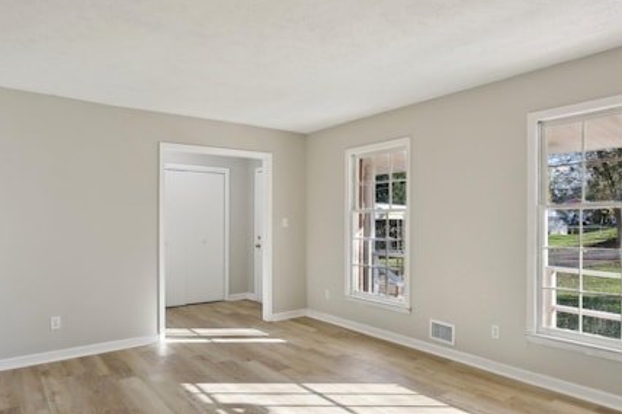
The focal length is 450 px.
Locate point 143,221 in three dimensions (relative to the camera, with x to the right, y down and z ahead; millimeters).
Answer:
(-1780, 167, 5126)

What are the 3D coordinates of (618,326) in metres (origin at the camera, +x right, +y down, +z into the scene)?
(2.22, 0.86, 3.01)

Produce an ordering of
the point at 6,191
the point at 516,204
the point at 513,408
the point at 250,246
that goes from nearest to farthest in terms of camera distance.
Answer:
the point at 513,408, the point at 516,204, the point at 6,191, the point at 250,246

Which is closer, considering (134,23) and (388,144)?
(134,23)

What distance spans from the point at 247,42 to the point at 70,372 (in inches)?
126

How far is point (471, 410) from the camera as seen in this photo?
3021 millimetres

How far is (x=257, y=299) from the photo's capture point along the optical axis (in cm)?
761

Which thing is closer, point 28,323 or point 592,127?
point 592,127

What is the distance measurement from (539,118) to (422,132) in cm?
129

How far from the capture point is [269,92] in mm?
4406

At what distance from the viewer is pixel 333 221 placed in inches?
232

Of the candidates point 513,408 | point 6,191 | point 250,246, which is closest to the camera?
point 513,408

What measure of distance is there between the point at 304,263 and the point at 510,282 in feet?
10.6

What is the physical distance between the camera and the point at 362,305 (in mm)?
5347

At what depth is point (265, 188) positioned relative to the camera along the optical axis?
20.2 ft

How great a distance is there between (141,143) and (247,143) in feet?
4.18

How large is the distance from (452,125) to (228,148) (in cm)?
279

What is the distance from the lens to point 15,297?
4.43 metres

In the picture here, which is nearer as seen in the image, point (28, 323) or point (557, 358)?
point (557, 358)

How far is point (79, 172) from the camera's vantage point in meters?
4.78

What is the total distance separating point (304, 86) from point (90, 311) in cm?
308

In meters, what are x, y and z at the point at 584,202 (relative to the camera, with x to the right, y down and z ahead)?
(2.06, -0.04, 3.21)

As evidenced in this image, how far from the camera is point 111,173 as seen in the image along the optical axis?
4.96m
